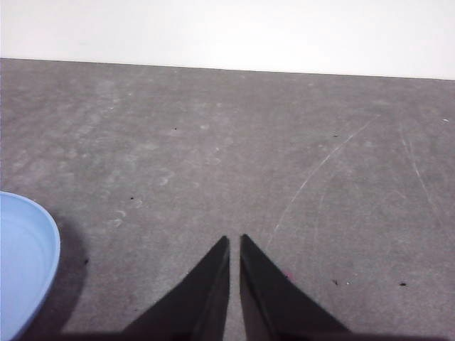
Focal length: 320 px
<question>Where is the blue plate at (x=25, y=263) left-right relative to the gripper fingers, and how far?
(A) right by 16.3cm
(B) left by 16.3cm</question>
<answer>B</answer>
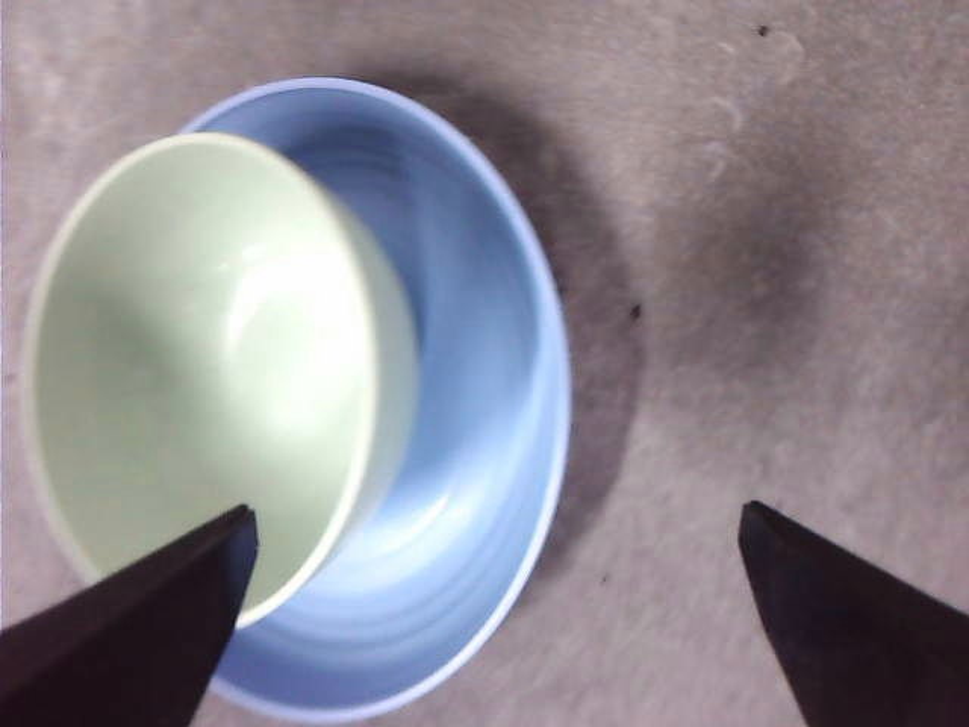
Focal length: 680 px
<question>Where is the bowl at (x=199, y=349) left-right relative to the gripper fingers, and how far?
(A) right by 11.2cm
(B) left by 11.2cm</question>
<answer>B</answer>
